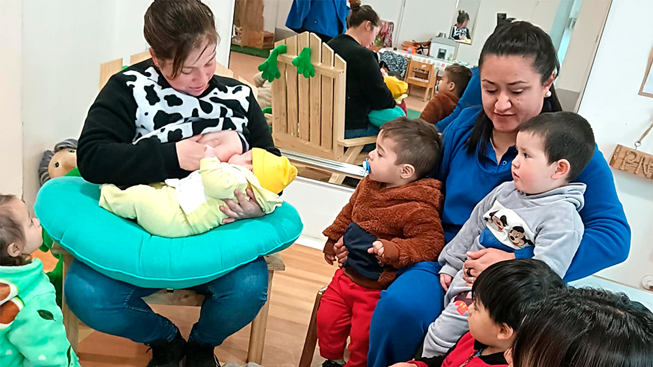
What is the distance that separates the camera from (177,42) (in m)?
1.34

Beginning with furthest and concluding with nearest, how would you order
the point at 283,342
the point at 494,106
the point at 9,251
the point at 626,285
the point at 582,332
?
the point at 626,285, the point at 283,342, the point at 494,106, the point at 9,251, the point at 582,332

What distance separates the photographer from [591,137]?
1256 mm

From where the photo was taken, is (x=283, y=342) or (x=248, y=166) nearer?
(x=248, y=166)

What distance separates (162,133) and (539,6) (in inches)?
63.2

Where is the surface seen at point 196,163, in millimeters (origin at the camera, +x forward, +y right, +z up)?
(1421, -362, 56)

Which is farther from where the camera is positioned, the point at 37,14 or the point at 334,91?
the point at 334,91

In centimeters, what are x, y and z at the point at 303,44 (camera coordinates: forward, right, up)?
(234, -11, 64)

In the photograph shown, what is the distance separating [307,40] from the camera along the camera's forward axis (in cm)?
233

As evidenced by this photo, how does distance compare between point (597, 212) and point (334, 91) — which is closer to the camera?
point (597, 212)

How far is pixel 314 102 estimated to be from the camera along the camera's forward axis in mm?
2406

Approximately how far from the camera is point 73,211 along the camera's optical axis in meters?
1.34

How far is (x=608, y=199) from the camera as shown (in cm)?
131

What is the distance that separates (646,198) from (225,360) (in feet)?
5.91

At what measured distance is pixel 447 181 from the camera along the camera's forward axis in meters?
1.53

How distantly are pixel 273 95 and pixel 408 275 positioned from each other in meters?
1.34

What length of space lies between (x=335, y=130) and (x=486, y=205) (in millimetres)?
1160

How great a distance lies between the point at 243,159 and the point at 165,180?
0.75 feet

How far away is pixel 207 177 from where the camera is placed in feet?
4.45

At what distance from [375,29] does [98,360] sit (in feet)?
5.63

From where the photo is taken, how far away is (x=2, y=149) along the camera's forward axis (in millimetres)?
1963

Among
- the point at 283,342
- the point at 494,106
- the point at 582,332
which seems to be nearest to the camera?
the point at 582,332

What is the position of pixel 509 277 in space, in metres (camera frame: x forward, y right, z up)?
(1.01, 0.36, -0.19)
